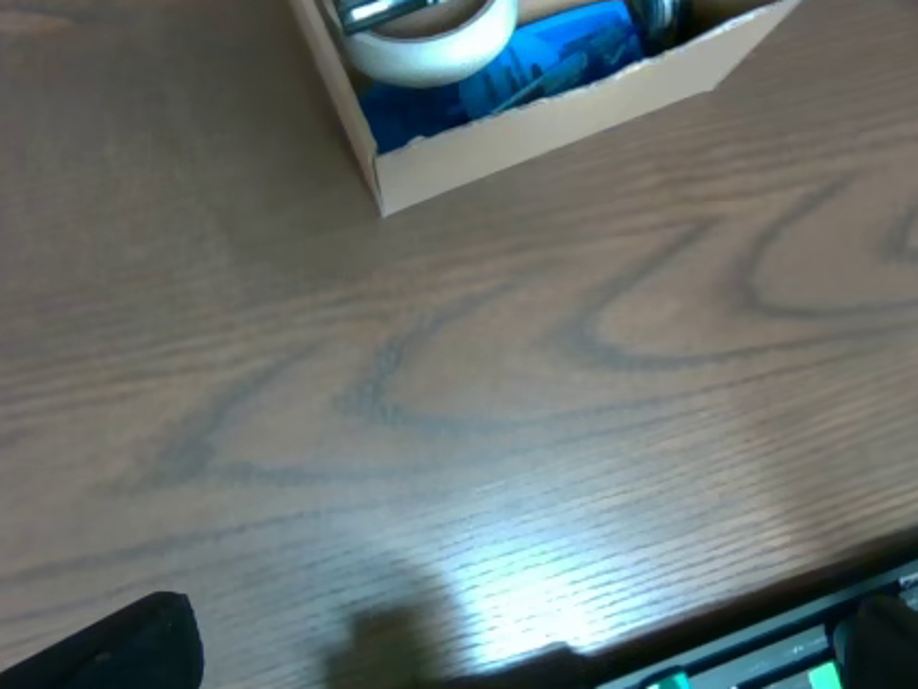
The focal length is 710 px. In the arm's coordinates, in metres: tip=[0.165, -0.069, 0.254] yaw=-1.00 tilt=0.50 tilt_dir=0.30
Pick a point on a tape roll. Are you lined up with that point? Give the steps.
Tape roll: pixel (427, 61)
Spot straight below the gripper: (438, 467)
Gap right in the image ≈ -0.008 m
Gap up in the image ≈ 0.185 m
Image right, in the arm's axes = (cos(yaw), sin(yaw)) = (cos(-1.00), sin(-1.00)) = (0.540, -0.841)
Image up, in the arm's axes = (-sin(yaw), cos(yaw)) = (0.841, 0.540)
Move = gap right * image right + gap up * image up = -0.008 * (0.540, -0.841) + 0.185 * (0.841, 0.540) = (0.151, 0.107) m
Target = tip + move = (0.165, -0.069) + (0.151, 0.107) = (0.316, 0.038) m
Length of the move = sqrt(0.151^2 + 0.107^2) = 0.185 m
Lined up (within 0.02 m)? 0.185 >= 0.02, so no
